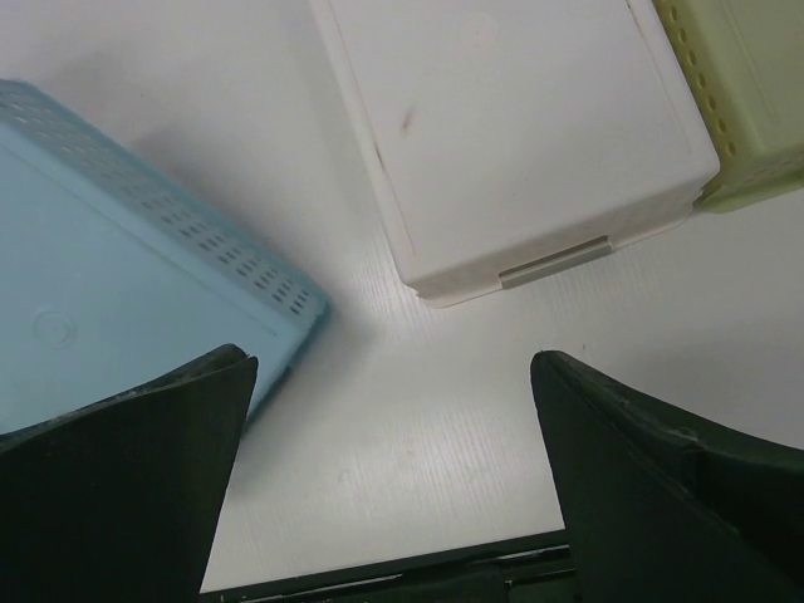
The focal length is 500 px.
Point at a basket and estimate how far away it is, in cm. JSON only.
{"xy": [130, 279], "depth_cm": 30.9}
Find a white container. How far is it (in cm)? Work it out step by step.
Position in the image: (534, 138)
Edge pixels: (364, 158), (674, 59)
Size in pixels = sqrt((674 - 364)^2 + (158 - 59)^2) = 325 px
Actual size: about 18.8 cm
Distance from the camera = focal length * actual size / size in pixels = 500 * 18.8 / 325 = 28.9 cm
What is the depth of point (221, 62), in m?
0.45
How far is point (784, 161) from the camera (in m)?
0.28
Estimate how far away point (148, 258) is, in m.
0.31
